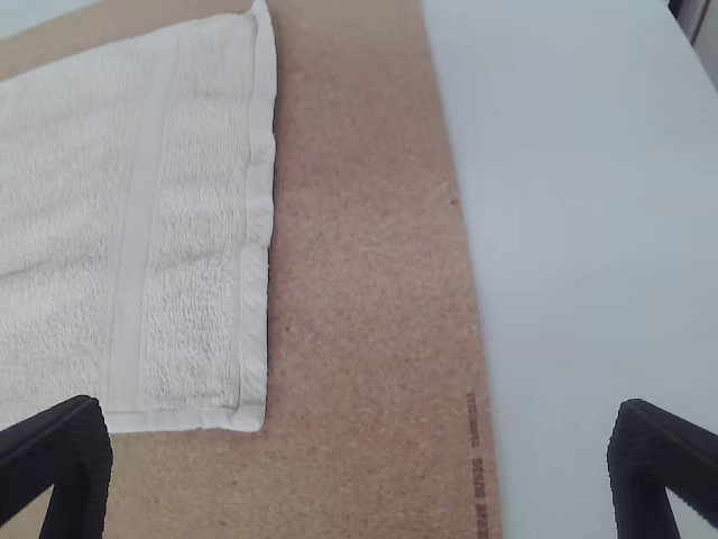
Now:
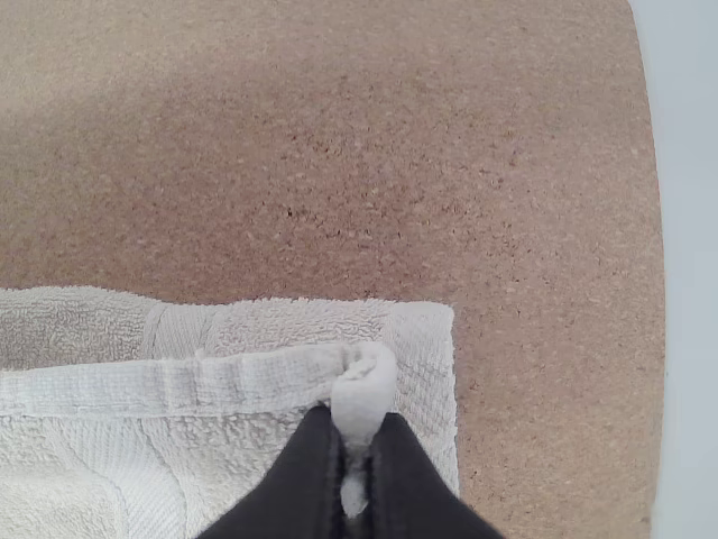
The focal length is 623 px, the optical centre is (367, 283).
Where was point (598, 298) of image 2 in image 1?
[390, 80]
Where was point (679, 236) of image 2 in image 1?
[447, 44]
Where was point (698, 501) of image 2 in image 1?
[504, 188]
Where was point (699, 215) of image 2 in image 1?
[462, 32]
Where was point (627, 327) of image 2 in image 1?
[413, 91]
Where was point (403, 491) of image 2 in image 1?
on the gripper
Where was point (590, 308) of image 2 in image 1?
[385, 85]
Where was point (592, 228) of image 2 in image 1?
[383, 49]
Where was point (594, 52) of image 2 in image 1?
out of view
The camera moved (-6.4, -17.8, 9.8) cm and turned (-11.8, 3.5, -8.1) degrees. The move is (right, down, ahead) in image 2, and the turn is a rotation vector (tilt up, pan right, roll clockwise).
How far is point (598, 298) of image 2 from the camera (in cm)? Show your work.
Match in image 1: (390, 80)
Lens distortion: too large to triangulate
Depth by eye ≈ 19.5 cm
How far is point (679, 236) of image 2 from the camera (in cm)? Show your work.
Match in image 1: (447, 44)
Lens distortion: too large to triangulate
Depth by eye ≈ 19.8 cm
